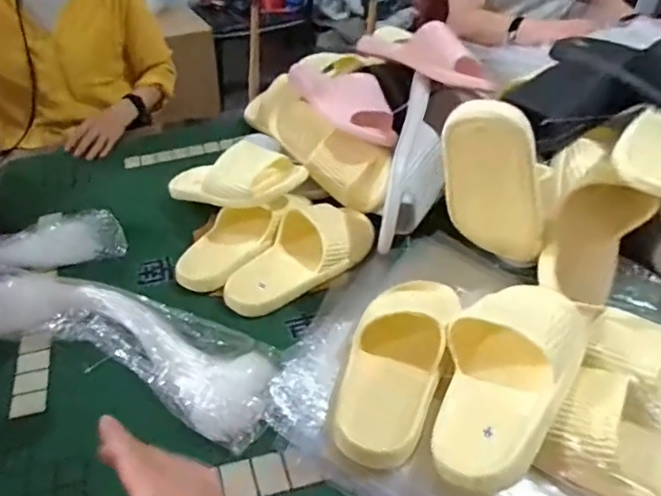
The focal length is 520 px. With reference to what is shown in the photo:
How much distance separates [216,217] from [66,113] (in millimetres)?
600

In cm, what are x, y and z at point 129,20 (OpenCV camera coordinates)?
(-43.9, -49.6, 108.4)

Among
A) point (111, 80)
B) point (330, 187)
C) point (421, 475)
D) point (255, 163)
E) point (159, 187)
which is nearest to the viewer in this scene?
point (421, 475)

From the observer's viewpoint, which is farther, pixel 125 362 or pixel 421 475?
pixel 125 362

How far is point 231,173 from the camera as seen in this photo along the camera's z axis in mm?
683

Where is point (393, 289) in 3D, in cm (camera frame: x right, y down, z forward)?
(7.1, 5.0, 64.1)

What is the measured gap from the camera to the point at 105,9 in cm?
103.5

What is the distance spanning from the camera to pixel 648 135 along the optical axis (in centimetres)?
62.2

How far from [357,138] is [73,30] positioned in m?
0.67

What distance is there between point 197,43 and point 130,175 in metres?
0.94

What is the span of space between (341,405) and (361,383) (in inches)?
1.26

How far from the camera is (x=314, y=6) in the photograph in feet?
8.09

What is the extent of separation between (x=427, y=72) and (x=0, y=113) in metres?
0.91

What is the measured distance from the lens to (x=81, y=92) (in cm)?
108.3

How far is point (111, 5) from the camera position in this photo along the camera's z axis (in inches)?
40.88

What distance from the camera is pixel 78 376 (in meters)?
0.55

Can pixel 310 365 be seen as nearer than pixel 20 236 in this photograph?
Yes

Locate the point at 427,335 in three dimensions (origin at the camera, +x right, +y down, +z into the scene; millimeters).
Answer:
(94, 88, 551)

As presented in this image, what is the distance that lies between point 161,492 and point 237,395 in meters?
0.24

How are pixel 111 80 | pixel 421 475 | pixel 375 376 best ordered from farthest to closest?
pixel 111 80 → pixel 375 376 → pixel 421 475

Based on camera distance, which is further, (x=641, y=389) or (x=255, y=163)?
(x=255, y=163)

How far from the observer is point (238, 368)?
0.53m

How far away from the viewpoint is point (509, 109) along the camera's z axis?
51.5cm
